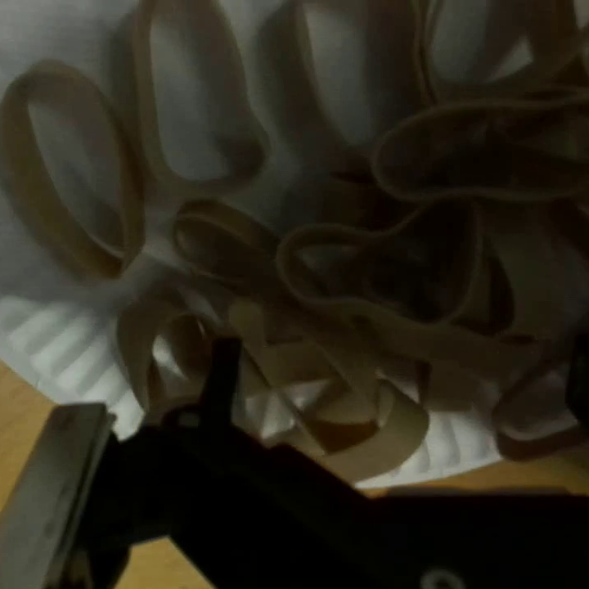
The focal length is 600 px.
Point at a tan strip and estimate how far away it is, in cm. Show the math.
Position in the image: (46, 215)
Edge pixels: (26, 72), (116, 276)
Size in the image = sqrt((116 - 26)**2 + (276 - 72)**2) = 223 px
Physical size ~ 5.6 cm
Distance = focal length * physical size / size in the image = 600 * 5.6 / 223 = 15.1 cm
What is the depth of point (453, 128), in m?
0.148
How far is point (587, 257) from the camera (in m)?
0.157
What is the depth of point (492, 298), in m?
0.157
